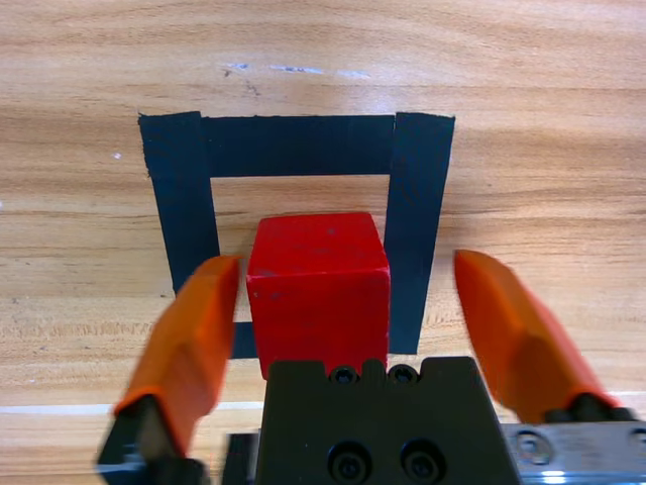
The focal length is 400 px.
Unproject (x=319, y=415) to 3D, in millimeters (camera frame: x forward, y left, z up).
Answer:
(70, 0, -30)

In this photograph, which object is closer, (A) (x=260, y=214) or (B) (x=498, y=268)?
(B) (x=498, y=268)

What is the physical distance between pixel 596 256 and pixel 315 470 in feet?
0.490

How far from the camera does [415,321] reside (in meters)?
0.169

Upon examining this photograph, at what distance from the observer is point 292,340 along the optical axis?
116 millimetres

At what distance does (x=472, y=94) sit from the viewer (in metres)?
0.127

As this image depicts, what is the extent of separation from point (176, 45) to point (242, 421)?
164 mm

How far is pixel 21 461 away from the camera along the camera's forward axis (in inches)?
7.88

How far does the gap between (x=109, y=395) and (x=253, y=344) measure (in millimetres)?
75

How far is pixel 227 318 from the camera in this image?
4.85 inches

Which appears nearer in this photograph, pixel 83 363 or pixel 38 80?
pixel 38 80

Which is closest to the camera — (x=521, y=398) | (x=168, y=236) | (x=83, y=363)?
(x=521, y=398)

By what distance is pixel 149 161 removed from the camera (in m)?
0.133

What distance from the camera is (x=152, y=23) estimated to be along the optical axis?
0.376 ft

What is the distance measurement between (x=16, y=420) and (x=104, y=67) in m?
0.172

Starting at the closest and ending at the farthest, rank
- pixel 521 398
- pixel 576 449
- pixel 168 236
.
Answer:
pixel 576 449 < pixel 521 398 < pixel 168 236

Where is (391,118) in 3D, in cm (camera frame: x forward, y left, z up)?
(13.0, -2.3, 4.1)

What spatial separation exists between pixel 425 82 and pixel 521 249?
0.248ft

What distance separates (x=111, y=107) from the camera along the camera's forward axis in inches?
4.90

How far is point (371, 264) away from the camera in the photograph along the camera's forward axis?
0.109 m

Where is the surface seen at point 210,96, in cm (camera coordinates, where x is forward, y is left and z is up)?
(12.4, 3.5, 4.7)

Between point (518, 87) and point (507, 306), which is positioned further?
point (518, 87)

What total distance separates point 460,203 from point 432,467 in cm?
10.1
